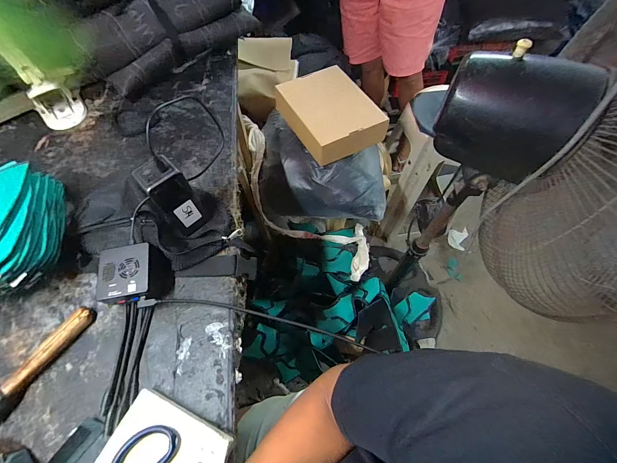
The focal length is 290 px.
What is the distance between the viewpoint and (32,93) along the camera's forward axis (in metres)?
0.580

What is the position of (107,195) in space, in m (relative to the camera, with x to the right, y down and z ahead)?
(-0.352, -0.064, 0.503)

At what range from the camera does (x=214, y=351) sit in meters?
0.404

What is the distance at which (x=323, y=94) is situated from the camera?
0.786m

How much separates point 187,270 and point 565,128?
0.531m

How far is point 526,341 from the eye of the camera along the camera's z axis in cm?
116.7

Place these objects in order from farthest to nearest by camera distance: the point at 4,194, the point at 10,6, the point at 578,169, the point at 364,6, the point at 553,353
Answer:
the point at 553,353 → the point at 364,6 → the point at 10,6 → the point at 4,194 → the point at 578,169

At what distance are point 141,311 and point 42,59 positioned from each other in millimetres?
668

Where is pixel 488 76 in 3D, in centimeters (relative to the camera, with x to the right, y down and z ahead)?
(21.6, -18.7, 34.5)

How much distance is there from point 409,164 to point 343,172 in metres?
0.315

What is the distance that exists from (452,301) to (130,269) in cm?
116.1

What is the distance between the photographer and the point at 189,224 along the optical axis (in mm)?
471

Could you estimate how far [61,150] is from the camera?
0.602 metres

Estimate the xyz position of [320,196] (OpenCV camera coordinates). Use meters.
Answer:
(0.032, -0.096, 0.791)

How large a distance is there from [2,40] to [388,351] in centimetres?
117.0

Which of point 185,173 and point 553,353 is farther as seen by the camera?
point 553,353

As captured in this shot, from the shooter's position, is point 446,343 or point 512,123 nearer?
point 512,123

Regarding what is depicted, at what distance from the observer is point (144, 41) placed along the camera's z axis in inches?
24.41

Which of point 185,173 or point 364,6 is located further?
point 364,6

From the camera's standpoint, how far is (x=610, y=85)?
0.294 meters

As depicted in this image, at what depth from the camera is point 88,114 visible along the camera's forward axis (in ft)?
2.130

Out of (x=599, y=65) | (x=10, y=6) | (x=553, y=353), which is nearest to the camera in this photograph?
(x=599, y=65)

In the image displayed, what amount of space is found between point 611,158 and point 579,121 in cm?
6.4
